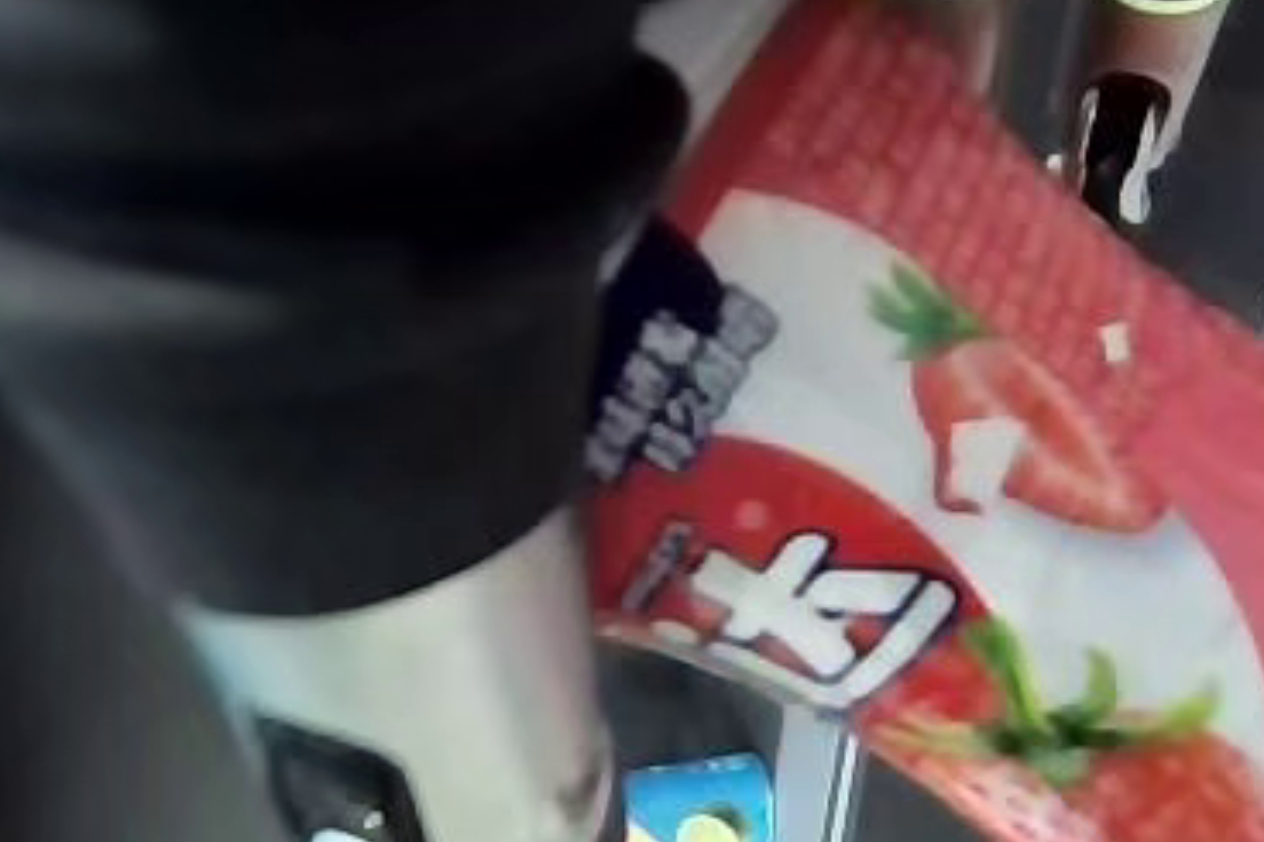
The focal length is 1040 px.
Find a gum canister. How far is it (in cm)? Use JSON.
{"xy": [1063, 548], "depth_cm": 8.6}
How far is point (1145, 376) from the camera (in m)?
0.09
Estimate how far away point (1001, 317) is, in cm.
8.5
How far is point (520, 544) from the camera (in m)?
0.07
